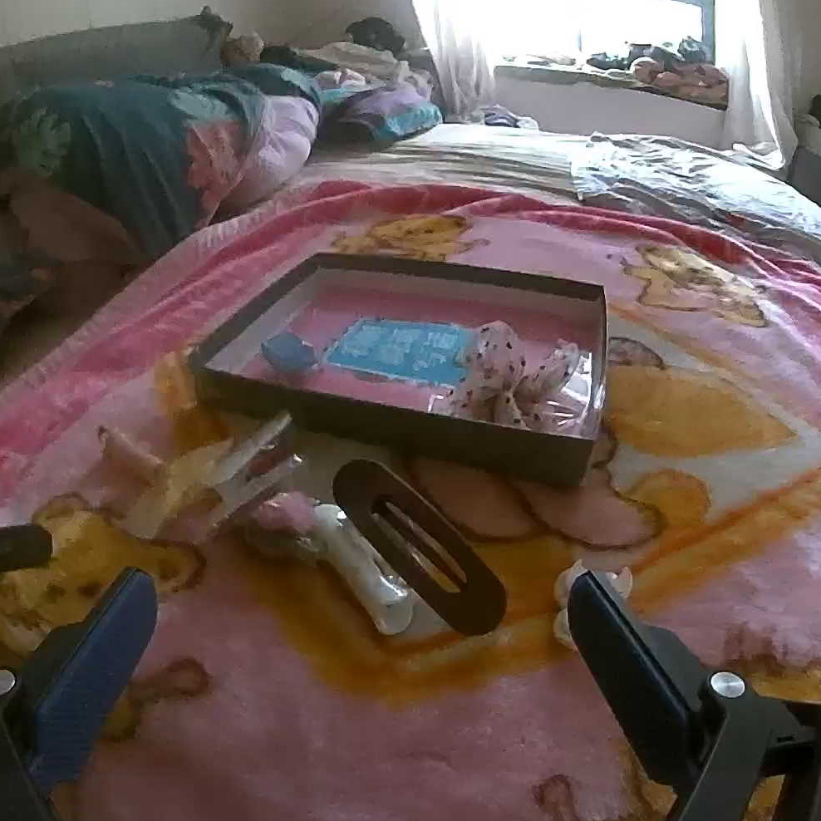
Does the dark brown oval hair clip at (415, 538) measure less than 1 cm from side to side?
No
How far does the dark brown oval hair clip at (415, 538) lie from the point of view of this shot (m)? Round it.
0.23 m
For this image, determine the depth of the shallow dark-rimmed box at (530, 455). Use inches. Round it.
11 in
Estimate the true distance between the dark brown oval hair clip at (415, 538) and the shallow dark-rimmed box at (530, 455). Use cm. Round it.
10 cm
